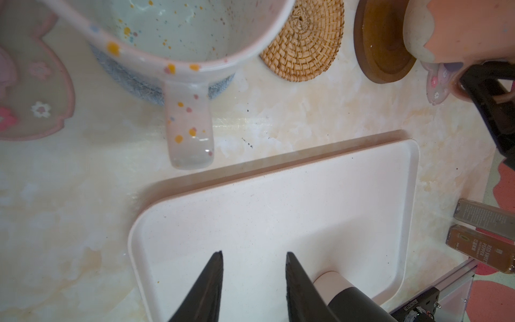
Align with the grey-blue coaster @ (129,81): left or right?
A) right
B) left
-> B)
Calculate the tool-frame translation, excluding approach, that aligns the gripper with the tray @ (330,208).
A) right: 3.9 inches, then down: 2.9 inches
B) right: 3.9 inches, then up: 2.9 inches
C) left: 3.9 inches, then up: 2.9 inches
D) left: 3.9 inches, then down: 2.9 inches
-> A)
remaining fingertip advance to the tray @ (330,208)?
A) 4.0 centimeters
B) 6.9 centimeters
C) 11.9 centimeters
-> C)
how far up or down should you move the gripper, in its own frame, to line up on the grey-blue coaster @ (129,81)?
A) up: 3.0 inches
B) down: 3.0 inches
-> A)
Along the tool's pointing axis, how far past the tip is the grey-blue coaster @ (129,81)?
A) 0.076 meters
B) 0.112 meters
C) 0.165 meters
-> A)
